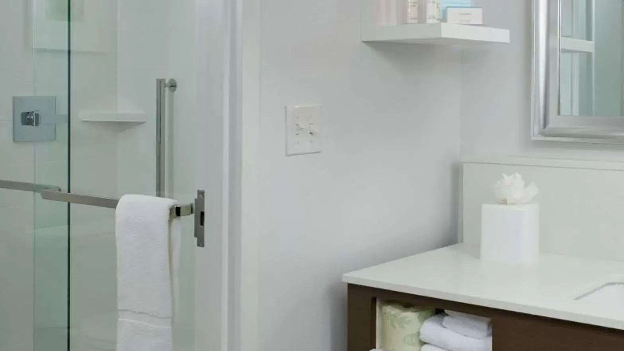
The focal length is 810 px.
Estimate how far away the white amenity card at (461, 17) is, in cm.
198.6
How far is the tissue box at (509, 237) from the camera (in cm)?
199.7
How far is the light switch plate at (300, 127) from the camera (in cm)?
184.3
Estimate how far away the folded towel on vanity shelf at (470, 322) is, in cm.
174.6
